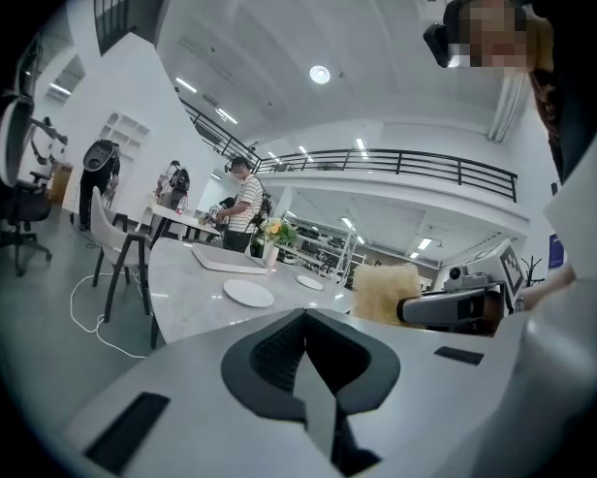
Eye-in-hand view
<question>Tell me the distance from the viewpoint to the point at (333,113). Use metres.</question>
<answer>3.250 m.</answer>
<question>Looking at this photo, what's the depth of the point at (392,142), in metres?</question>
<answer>2.761 m.</answer>
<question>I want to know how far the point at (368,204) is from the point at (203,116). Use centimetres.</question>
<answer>558.1 cm.</answer>
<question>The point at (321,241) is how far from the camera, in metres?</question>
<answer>3.091 m.</answer>
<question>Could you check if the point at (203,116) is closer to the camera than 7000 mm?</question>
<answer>Yes.</answer>
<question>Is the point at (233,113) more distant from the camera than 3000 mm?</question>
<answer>Yes.</answer>
